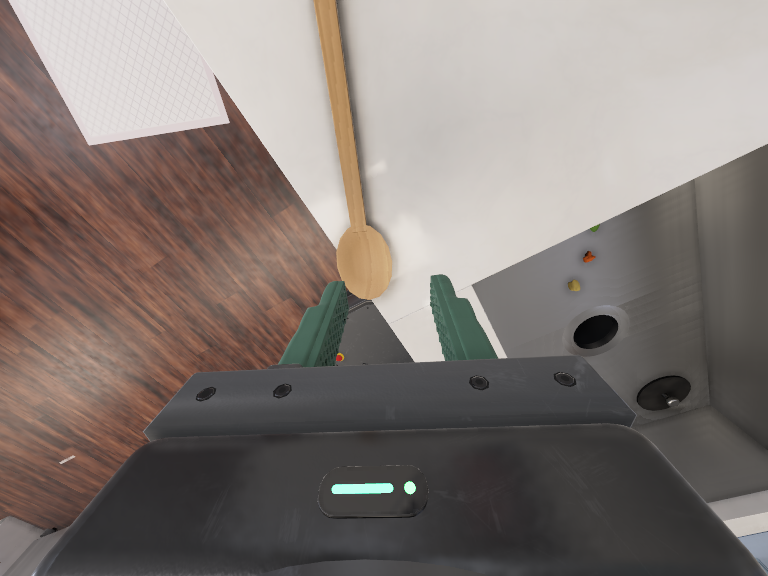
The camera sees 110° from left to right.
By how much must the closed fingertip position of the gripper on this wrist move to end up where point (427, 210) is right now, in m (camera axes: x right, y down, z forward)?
(0.039, -0.077, 0.097)

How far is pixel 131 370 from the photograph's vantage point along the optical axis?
160.4cm

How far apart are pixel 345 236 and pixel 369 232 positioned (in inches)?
0.94

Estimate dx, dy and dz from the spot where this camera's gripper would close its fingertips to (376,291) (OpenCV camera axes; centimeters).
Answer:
(-1.1, 0.1, 13.0)

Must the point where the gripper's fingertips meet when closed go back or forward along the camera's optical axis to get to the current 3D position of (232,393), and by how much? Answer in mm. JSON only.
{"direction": "back", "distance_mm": 93}

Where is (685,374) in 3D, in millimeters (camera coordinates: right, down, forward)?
(686, 197, 617)

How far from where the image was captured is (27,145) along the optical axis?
1.06 meters

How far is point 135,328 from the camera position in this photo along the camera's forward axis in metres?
1.46

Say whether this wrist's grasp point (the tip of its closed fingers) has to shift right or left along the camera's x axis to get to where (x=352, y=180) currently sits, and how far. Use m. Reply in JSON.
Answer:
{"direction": "left", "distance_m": 0.031}

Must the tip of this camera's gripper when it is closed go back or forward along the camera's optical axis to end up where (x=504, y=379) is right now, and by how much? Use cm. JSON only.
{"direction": "back", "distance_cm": 9.6}

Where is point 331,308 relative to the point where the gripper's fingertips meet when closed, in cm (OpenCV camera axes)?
(-2.8, 0.7, -3.1)

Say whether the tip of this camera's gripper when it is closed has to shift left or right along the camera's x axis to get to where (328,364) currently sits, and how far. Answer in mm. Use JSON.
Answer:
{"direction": "left", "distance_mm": 26}

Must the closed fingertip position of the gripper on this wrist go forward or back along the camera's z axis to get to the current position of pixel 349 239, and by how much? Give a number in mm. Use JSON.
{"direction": "forward", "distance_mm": 105}

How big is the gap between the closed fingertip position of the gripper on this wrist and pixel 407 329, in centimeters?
16.9

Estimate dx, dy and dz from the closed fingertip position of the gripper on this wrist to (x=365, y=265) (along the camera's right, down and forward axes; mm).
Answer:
(-22, -26, 121)

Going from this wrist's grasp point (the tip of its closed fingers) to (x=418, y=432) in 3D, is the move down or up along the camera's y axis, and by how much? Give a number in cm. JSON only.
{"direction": "down", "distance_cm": 2.8}

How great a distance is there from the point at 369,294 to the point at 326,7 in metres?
0.23

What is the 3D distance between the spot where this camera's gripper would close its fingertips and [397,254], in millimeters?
124

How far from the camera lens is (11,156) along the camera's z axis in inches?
42.65
